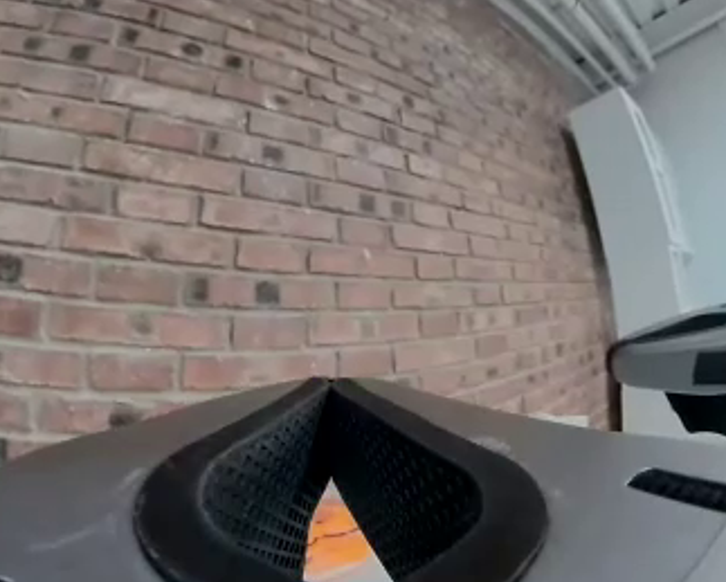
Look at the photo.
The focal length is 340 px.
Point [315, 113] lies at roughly fifty-eight centimetres from the camera.
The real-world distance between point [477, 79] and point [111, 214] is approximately one hundred ten centimetres.
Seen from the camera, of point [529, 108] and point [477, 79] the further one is point [529, 108].
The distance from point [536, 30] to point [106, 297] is two hundred twenty-five centimetres.
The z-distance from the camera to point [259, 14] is fifty-two centimetres.
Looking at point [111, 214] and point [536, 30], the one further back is point [536, 30].
